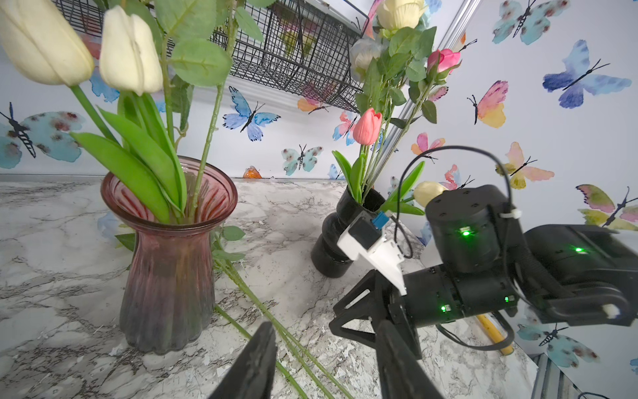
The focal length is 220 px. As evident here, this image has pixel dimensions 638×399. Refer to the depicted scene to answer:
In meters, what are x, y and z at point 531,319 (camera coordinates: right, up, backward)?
(0.583, -0.302, -0.620)

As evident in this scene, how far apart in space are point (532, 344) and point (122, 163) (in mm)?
952

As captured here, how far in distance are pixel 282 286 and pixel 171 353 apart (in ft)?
0.599

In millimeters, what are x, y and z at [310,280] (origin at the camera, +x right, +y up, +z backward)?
(-24, -146, -455)

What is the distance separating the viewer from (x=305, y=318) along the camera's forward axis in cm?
39.2

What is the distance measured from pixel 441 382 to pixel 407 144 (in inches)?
27.39

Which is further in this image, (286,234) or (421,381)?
(286,234)

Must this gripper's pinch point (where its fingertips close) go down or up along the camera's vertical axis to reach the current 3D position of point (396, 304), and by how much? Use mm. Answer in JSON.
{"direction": "down", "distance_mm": 46}

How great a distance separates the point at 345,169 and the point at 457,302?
244 millimetres

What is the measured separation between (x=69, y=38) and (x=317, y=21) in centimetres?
44.8

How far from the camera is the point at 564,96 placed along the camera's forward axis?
1.802 ft

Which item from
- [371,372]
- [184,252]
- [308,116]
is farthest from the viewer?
[308,116]

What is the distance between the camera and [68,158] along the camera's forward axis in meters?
0.409

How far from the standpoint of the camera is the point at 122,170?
16.4 cm

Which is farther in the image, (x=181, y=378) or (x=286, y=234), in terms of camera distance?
(x=286, y=234)

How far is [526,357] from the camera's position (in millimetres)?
560

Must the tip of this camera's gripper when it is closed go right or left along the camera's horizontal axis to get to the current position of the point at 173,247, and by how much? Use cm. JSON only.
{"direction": "left", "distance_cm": 13.1}

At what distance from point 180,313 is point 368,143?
0.993 ft

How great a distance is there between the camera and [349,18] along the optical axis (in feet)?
1.618

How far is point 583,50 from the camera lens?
0.524m

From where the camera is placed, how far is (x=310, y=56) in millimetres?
509

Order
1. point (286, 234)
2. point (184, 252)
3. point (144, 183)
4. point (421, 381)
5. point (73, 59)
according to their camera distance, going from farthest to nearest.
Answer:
1. point (286, 234)
2. point (184, 252)
3. point (144, 183)
4. point (73, 59)
5. point (421, 381)

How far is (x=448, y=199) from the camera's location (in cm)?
21.7

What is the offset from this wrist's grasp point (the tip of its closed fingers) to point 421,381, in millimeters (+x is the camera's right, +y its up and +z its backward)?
(28, 3, 32)

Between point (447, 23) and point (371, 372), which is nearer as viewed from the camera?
point (371, 372)

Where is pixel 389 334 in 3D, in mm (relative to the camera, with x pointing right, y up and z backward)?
(25, -46, -83)

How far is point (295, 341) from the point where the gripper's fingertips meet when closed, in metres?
0.302
